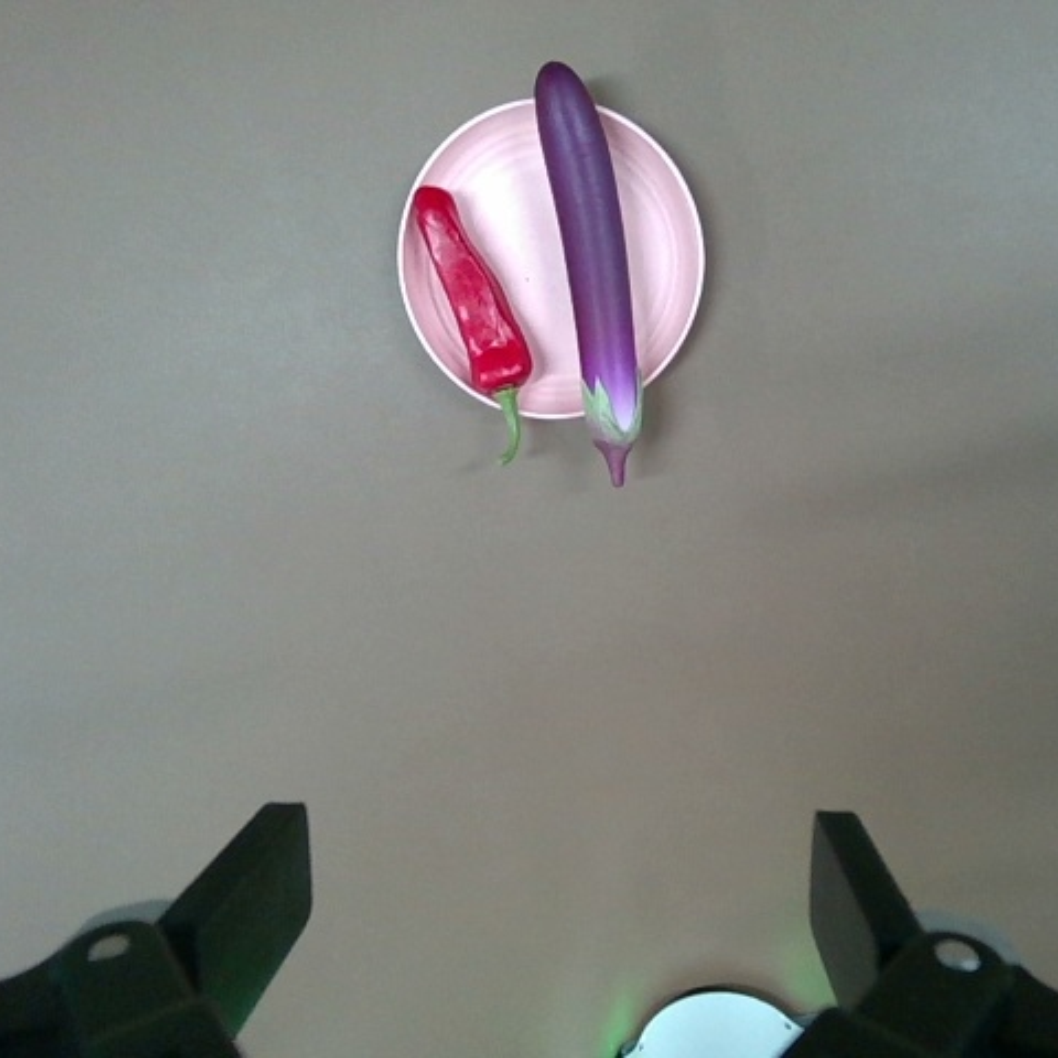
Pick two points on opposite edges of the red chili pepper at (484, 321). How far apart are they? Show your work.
True size ~ 15.5 cm
Edges: (438, 187), (519, 423)
Size in pixels = sqrt((519 - 438)**2 + (423 - 187)**2) = 250 px
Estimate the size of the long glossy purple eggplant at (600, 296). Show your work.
True size ~ 23.1 cm
Edges: (561, 63), (627, 456)
Size in pixels = sqrt((627 - 561)**2 + (456 - 63)**2) = 399 px
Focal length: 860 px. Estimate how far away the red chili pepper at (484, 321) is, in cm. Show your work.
Depth = focal length * true size / size in pixels = 860 * 15.5 / 250 = 53.3 cm
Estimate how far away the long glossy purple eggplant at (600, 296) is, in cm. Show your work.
Depth = focal length * true size / size in pixels = 860 * 23.1 / 399 = 49.8 cm
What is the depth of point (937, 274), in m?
0.561
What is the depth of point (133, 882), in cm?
72.0
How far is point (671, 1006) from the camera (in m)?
0.712
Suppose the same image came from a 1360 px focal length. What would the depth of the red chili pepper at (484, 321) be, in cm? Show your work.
Depth = focal length * true size / size in pixels = 1360 * 15.5 / 250 = 84.3 cm
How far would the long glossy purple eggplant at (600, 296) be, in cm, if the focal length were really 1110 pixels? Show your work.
Depth = focal length * true size / size in pixels = 1110 * 23.1 / 399 = 64.3 cm
